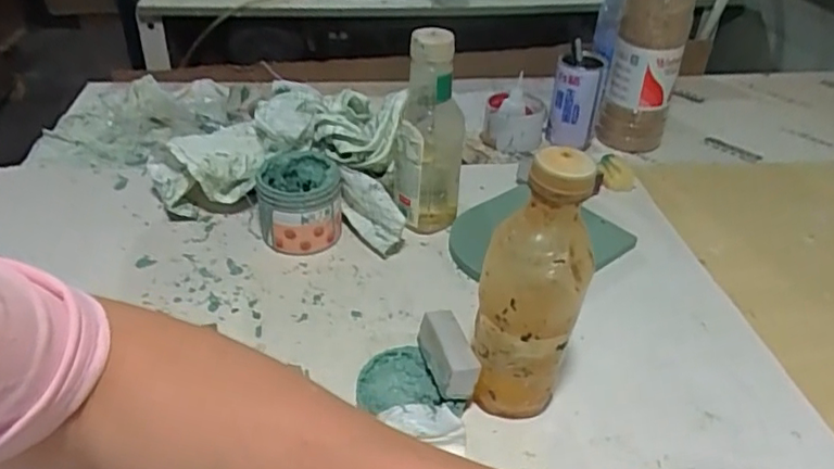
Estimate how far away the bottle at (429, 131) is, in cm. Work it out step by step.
Edges: (441, 27), (419, 233)
Real span ≈ 20.6 cm
Span in pixels = √((441 − 419)² + (233 − 27)²) = 207 px
Focal length ≈ 640 px
Depth = focal length × real span / span in pixels = 640 × 20.6 / 207 = 63.7 cm
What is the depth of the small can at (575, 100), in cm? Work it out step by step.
Edges: (579, 37), (556, 145)
Real span ≈ 14.0 cm
Span in pixels = √((579 − 556)² + (145 − 37)²) = 110 px
Depth = focal length × real span / span in pixels = 640 × 14.0 / 110 = 81.5 cm
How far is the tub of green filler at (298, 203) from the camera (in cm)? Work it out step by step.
Edges: (298, 151), (298, 255)
Real span ≈ 10.5 cm
Span in pixels = 255 − 151 = 104 px
Depth = focal length × real span / span in pixels = 640 × 10.5 / 104 = 64.6 cm
